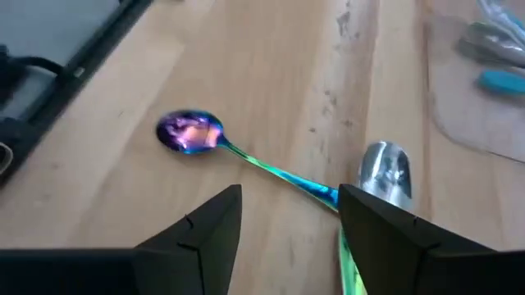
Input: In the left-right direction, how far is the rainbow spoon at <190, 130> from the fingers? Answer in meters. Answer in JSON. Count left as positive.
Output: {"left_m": 0.051}
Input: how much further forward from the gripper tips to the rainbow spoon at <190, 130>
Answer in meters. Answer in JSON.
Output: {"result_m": 0.045}
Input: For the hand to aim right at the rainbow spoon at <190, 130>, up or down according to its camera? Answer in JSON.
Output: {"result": "up"}
